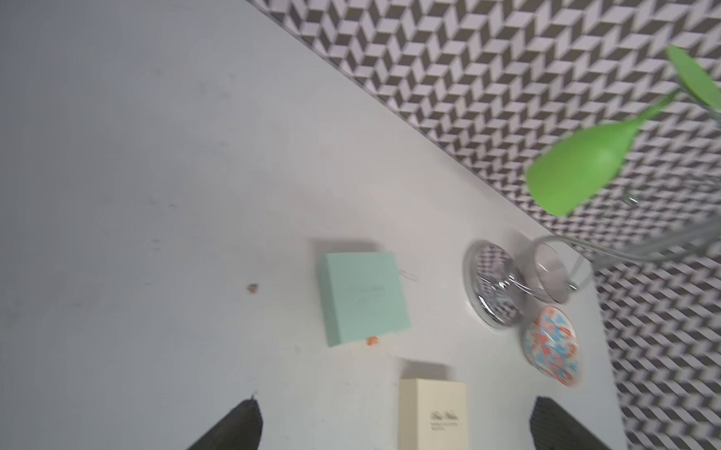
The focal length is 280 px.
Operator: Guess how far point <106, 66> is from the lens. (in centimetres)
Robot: 33.1 cm
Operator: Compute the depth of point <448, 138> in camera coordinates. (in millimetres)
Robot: 609 mm
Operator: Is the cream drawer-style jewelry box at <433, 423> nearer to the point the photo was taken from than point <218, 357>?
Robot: No
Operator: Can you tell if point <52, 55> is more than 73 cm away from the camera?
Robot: No
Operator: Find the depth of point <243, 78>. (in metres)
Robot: 0.428 m
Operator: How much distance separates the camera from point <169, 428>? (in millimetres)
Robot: 224 mm
